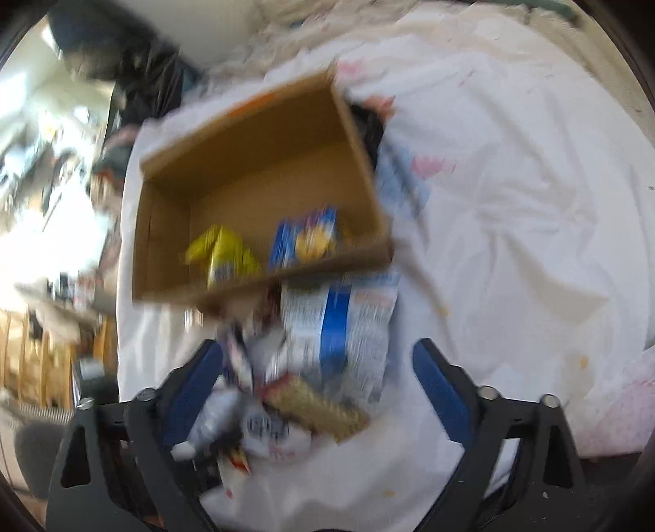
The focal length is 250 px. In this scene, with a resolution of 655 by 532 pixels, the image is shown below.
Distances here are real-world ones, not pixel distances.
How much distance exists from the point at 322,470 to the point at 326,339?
0.134 metres

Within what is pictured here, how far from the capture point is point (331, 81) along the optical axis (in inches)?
7.97

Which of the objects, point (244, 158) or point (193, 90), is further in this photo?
point (193, 90)

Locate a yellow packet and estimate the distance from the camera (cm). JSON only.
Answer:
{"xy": [223, 255], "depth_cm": 25.1}

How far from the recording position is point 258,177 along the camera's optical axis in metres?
0.329

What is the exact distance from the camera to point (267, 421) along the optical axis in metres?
0.207

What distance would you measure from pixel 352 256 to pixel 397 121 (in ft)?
0.821

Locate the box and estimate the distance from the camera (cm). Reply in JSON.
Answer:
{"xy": [254, 134], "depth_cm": 26.0}

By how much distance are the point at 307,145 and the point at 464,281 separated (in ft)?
0.801

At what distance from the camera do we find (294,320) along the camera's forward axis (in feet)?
0.624

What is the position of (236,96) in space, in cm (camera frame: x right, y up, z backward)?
(-25.4, 55.5, -62.3)

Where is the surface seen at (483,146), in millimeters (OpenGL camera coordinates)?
(200, 152, -227)

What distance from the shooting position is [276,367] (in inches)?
7.16

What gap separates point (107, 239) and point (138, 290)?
9.265 feet

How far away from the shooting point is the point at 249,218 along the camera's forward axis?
320 mm

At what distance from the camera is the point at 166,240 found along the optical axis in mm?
308

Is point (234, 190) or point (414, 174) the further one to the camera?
point (234, 190)

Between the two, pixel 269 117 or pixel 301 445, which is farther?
pixel 269 117

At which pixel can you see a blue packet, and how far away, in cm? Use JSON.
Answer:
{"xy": [305, 237], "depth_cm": 24.2}

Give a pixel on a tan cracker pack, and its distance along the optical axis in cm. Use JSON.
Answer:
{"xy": [315, 405], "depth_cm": 18.0}

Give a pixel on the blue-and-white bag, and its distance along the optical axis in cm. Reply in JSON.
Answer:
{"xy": [340, 327], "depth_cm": 17.8}

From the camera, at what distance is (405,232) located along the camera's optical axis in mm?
245
